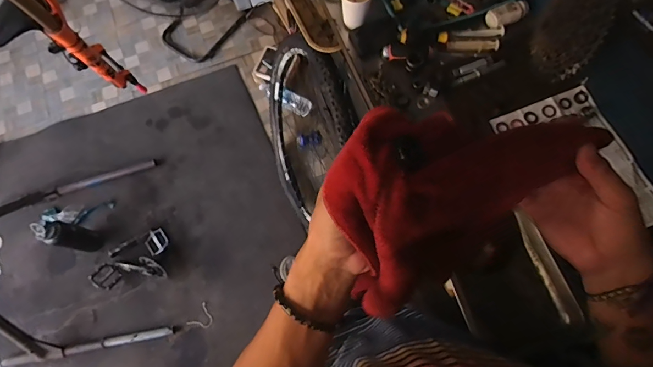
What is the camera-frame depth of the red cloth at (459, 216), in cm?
31.1
